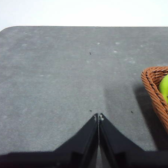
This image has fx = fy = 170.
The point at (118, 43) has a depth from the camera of 57 centimeters.
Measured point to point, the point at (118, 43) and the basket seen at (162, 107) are 40 centimeters apart.
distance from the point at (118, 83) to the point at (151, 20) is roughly 50 centimeters
